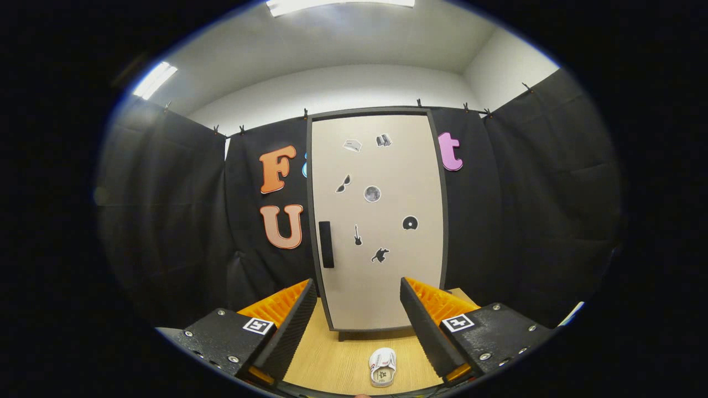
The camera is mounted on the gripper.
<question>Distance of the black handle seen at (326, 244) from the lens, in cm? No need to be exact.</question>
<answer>46 cm</answer>
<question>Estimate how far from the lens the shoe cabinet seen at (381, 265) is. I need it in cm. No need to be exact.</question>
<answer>48 cm</answer>
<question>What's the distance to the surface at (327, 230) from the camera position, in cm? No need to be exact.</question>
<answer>46 cm</answer>
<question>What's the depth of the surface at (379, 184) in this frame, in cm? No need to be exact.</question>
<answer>48 cm</answer>
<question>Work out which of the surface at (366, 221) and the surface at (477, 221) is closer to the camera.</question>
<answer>The surface at (366, 221)</answer>
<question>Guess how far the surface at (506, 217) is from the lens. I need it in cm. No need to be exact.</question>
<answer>82 cm</answer>
